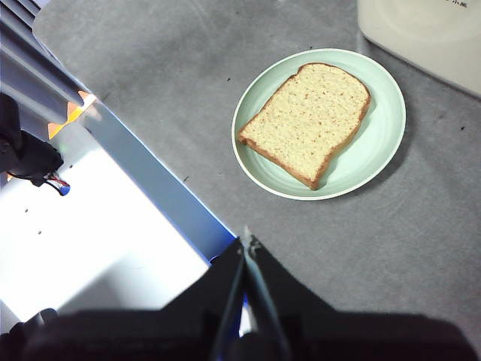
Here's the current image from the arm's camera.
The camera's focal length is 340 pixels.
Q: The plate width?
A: 19.7 centimetres
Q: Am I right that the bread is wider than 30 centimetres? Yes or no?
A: no
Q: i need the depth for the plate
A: 38.4 centimetres
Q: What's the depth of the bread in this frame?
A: 39.9 centimetres
